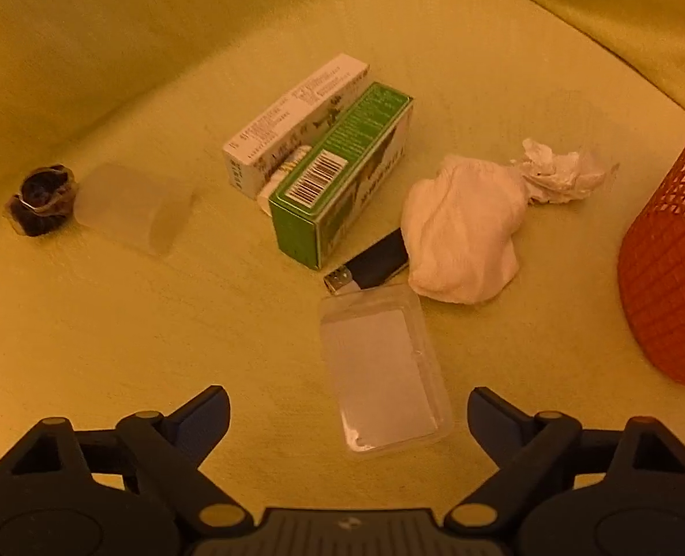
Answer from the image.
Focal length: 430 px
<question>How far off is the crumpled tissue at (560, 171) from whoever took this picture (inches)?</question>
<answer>9.8 inches</answer>
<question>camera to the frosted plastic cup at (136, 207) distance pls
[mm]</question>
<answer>260 millimeters</answer>
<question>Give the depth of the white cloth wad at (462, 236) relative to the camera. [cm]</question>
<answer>22.1 centimeters</answer>
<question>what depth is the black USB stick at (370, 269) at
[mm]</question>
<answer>251 millimeters</answer>
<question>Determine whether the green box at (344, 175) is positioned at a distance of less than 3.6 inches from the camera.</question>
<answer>no</answer>
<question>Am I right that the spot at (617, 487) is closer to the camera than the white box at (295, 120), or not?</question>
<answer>yes</answer>
